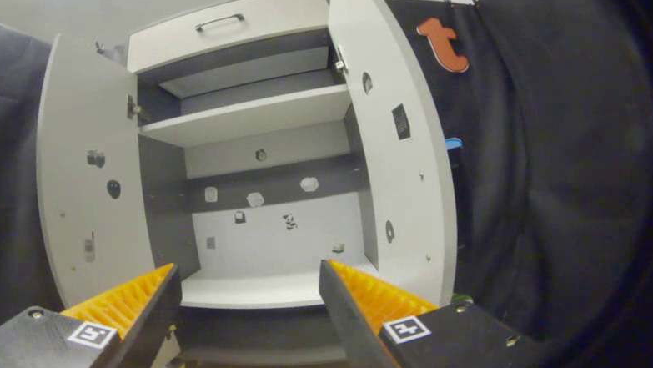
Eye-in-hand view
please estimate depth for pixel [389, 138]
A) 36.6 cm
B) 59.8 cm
A)

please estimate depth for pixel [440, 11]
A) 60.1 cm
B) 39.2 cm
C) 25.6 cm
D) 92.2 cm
D)

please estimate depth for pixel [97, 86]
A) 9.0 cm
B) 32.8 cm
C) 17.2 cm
B)

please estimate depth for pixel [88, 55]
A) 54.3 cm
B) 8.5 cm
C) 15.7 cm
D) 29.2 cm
D)

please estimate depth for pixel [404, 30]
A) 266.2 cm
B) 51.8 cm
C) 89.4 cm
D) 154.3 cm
C)

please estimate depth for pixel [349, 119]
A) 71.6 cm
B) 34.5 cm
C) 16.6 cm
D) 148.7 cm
A)

